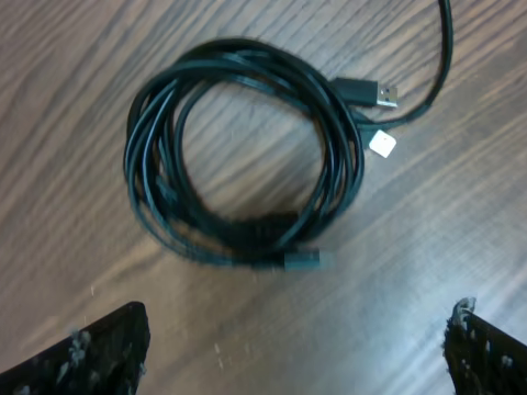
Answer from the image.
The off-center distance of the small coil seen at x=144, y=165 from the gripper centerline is 9 centimeters left.
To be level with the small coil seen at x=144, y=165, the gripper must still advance 12 centimeters.
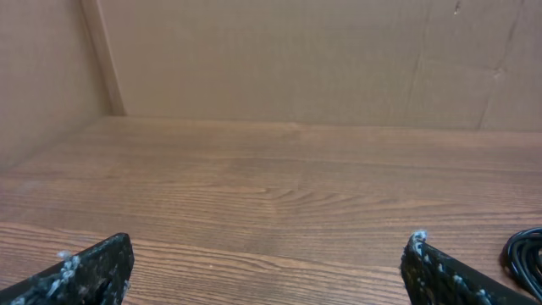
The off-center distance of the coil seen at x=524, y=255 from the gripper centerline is 25 centimeters right.
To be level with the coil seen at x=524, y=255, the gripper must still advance 13 centimeters.
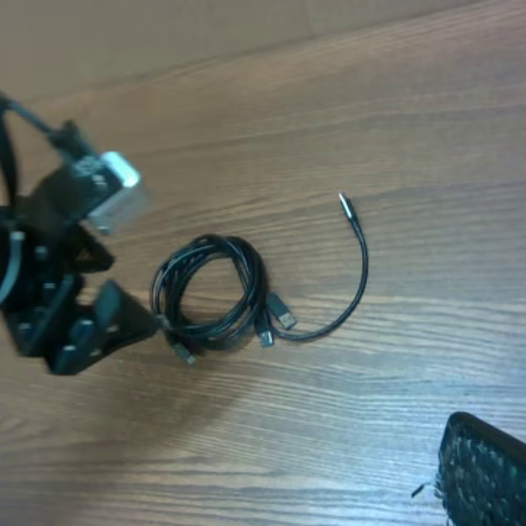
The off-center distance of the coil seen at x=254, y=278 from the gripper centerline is 4 centimeters right.
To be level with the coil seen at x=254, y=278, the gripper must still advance 35 centimeters.
